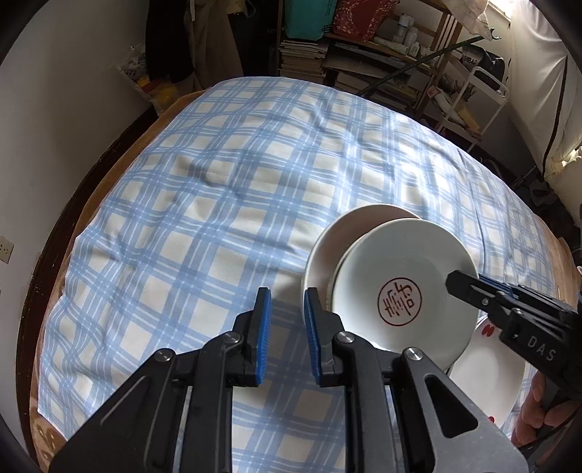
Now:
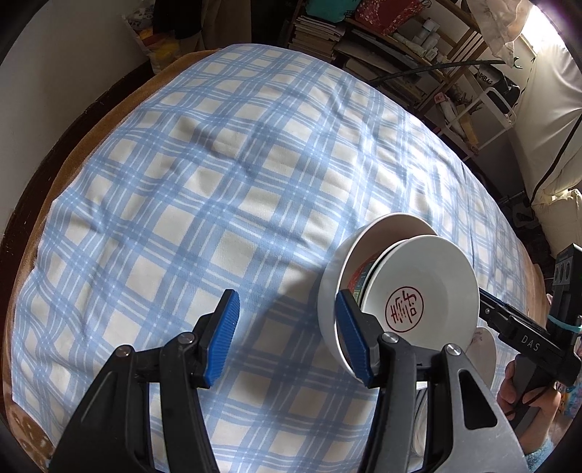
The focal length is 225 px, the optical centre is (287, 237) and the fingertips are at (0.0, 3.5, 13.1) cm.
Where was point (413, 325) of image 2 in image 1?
[412, 318]
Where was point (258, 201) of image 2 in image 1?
[247, 218]
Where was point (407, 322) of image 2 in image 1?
[405, 315]
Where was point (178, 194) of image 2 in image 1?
[179, 221]
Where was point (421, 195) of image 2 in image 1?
[413, 188]
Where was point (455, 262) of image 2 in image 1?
[443, 245]
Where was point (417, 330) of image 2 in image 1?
[416, 322]
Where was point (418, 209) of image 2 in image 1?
[411, 202]
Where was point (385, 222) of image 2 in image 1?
[355, 216]
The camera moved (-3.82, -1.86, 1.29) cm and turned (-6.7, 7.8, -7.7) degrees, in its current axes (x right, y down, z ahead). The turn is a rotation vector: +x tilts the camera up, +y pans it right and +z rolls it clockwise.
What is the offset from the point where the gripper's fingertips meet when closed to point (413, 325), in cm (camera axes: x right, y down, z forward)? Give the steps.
Same point in image 1: (412, 318)
Lens distortion: too large to triangulate
Depth by eye ≈ 15.7 cm
Right of the camera ≈ 10.6 cm
Down from the camera ≈ 7.5 cm
From the fingertips = (right, down, depth) − fingertips = (10.6, 7.5, 15.7) − (0.0, 3.5, 13.1) = (10.6, 4.0, 2.6) cm
Between the fingers? no
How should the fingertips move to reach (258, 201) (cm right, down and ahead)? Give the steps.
Same point in image 1: (247, 218)
Lens distortion: small
Without the rotation = (247, 218) rotated by (6.7, -7.8, 7.7) degrees = (218, 182)
Parallax in x = 218 − 258 = -40 px
Pixels from centre = 218 − 287 = -69 px
Depth = (focal length × move right − pixels from centre × move ahead) / parallax = (225 × (-3.82) − (-69) × 1.29) / (-40) = (-859.5 − (-89.01)) / (-40) = -770.49 / (-40) = 19.3 cm
Right of the camera = (x − centre x) × depth / focal length = (258 − 287) × 19.3 / 225 = -2.5 cm
Down from the camera = (y − centre y) × depth / focal length = (201 − 237) × 19.3 / 225 = -3.1 cm
From the fingertips = (right, down, depth) − fingertips = (-2.5, -3.1, 19.3) − (0.0, 3.5, 13.1) = (-2.5, -6.6, 6.2) cm
Between the fingers? no
